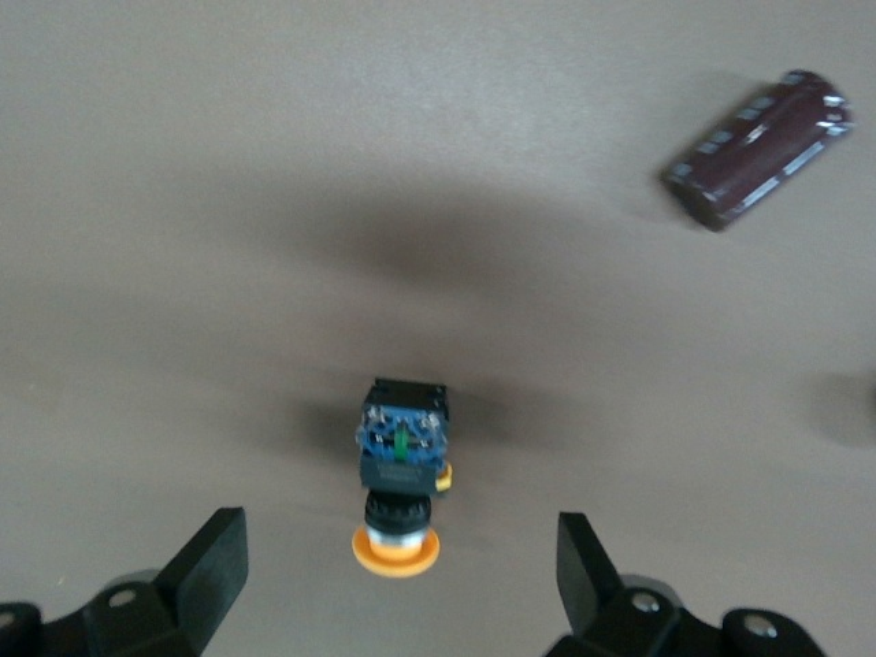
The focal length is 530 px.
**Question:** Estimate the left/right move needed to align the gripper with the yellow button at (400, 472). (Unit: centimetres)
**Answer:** Left: 0.5 cm

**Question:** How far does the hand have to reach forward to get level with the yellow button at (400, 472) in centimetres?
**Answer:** 5.1 cm

